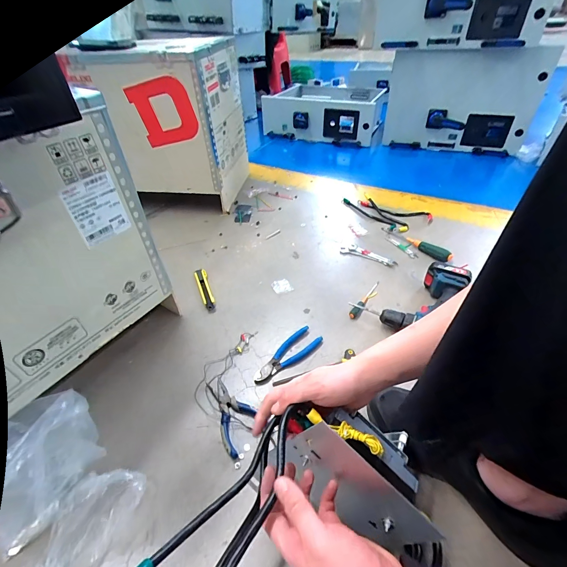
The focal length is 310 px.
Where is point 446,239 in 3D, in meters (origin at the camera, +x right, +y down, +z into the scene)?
(0.474, -0.127, 0.902)

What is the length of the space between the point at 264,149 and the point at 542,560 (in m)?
1.571

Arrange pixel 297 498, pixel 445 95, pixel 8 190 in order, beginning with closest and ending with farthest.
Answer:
pixel 297 498, pixel 8 190, pixel 445 95

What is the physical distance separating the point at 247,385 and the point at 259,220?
597mm

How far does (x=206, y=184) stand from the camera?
1.008m

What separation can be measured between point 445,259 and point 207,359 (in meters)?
0.659

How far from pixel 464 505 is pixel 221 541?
0.350 m

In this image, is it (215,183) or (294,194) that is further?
(294,194)

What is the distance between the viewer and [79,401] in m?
0.481

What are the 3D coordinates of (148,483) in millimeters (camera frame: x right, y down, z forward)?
(-216, 320, 496)

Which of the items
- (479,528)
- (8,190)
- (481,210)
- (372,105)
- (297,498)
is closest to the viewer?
(297,498)

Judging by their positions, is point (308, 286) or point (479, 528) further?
point (308, 286)

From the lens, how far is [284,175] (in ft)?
4.230

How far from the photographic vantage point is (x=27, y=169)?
397mm

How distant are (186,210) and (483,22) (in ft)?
4.118

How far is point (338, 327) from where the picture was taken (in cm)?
70.2

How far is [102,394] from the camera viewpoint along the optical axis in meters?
0.615

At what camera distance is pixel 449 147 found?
4.576 feet

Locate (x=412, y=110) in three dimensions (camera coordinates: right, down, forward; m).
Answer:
(0.562, -0.754, 1.350)

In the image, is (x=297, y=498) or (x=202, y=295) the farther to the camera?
(x=202, y=295)

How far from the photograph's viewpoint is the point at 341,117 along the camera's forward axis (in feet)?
4.823

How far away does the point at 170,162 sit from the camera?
984 millimetres

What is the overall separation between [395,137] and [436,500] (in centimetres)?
143.4
